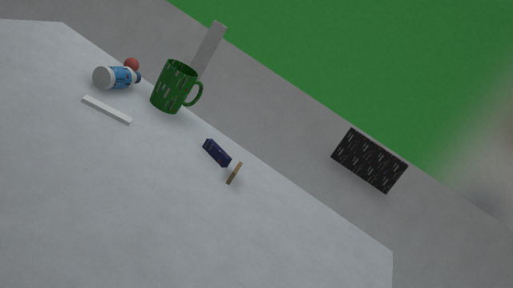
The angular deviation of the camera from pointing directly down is 70°.
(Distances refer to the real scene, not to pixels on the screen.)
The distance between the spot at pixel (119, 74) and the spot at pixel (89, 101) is 128 mm.
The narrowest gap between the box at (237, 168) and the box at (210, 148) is 17 mm.
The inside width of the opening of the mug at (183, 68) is 80 mm.
